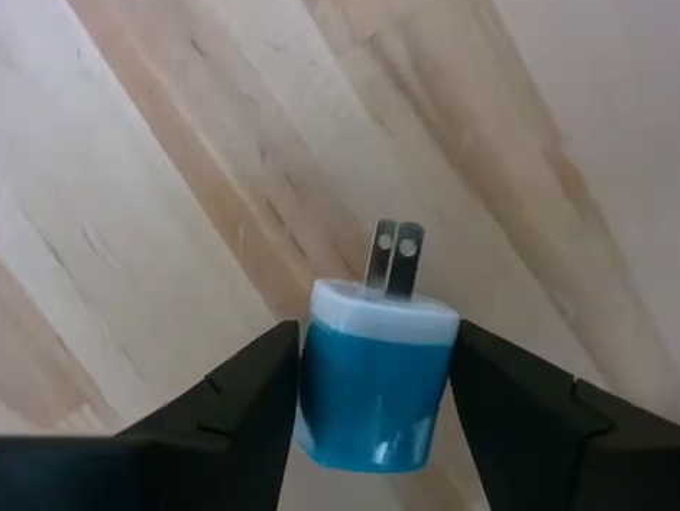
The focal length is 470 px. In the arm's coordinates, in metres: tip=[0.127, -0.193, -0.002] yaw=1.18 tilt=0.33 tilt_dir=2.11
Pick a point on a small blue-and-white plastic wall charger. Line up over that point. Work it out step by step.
Small blue-and-white plastic wall charger: at (374, 372)
Spot straight below the gripper: (377, 336)
Error right in the image ≈ -0.006 m
Error up in the image ≈ -0.001 m
Image right, in the arm's axes = (cos(yaw), sin(yaw)) = (cos(1.18), sin(1.18)) = (0.381, 0.925)
Image up, in the arm's axes = (-sin(yaw), cos(yaw)) = (-0.925, 0.381)
Move = error right · image right + error up · image up = -0.006 · (0.381, 0.925) + (-0.001) · (-0.925, 0.381) = (-0.001, -0.006) m
Goal = tip + move = (0.127, -0.193) + (-0.001, -0.006) = (0.126, -0.199) m
Length of the move = √((-0.001)² + (-0.006)²) = 0.006 m
Lined up before the move (within 0.02 m)? 0.006 < 0.02, so yes
